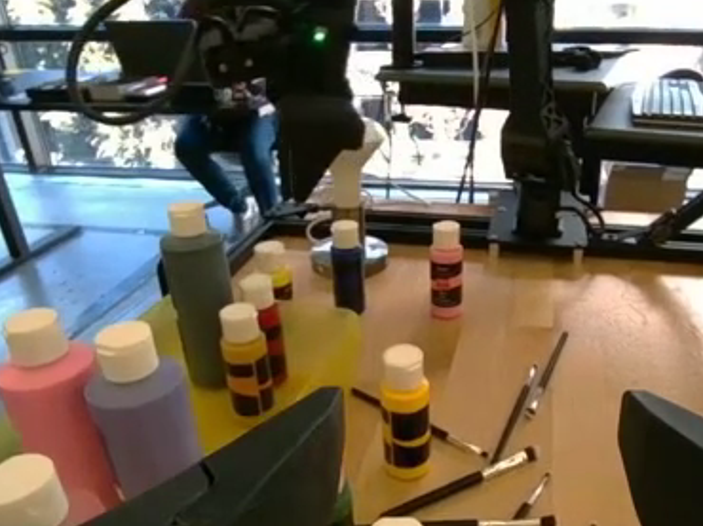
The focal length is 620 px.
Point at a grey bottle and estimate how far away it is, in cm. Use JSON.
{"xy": [192, 245], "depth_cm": 48.3}
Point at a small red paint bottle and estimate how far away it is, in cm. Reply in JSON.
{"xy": [255, 283], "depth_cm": 50.6}
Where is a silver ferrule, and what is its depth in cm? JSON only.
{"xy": [517, 460], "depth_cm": 46.1}
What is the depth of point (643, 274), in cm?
75.1
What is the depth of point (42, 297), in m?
2.479
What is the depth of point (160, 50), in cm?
210.7
